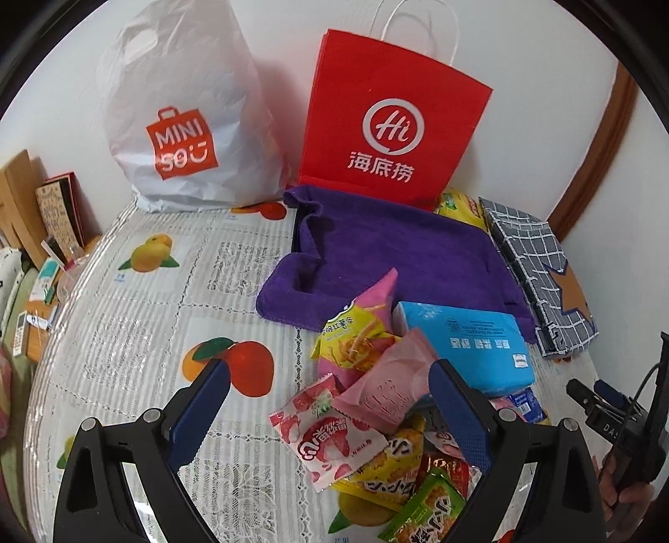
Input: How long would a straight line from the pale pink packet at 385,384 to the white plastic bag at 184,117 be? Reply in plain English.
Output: Around 0.333 metres, point to point.
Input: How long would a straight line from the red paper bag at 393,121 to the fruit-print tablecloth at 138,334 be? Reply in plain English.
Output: Around 0.387 metres, point to point.
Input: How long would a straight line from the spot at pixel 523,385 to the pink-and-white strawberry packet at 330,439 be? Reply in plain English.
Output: Around 0.193 metres, point to point.
